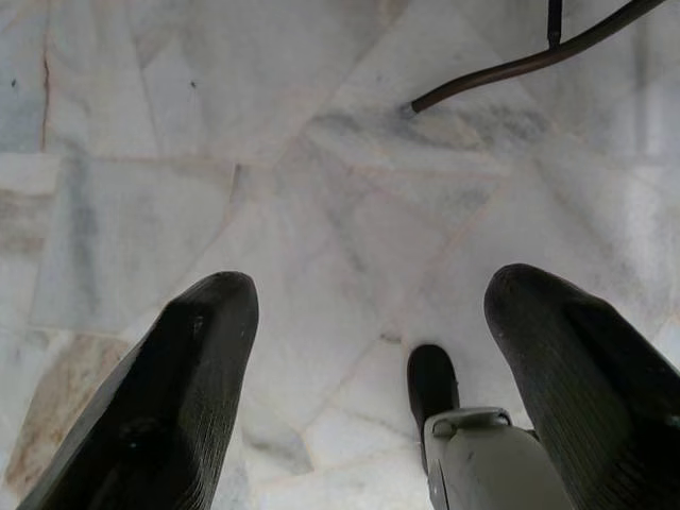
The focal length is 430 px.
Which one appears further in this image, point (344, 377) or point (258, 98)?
point (258, 98)

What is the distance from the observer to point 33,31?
88.3 cm

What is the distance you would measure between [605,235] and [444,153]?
27.9 centimetres

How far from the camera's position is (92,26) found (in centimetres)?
87.0

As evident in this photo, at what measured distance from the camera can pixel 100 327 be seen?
2.464ft

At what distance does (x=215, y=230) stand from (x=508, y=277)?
70.6 centimetres

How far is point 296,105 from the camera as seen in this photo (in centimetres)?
77.7

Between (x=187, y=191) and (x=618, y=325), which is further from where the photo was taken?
(x=187, y=191)

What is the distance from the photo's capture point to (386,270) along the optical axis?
694mm

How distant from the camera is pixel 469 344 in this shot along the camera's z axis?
658 mm

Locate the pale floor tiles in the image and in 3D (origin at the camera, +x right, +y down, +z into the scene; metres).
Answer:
[214,159], at (-0.238, -0.178, 0.780)

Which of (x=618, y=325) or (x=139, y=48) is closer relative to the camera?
(x=618, y=325)

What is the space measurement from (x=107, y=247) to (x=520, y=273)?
0.83 m

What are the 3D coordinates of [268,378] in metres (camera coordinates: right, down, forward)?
(-0.123, 0.192, 0.688)

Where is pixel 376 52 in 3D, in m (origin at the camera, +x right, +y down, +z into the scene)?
(0.057, -0.372, 0.775)

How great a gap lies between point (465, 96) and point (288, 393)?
57.3 cm

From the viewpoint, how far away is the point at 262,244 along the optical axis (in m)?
0.73

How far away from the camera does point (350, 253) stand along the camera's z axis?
27.83 inches
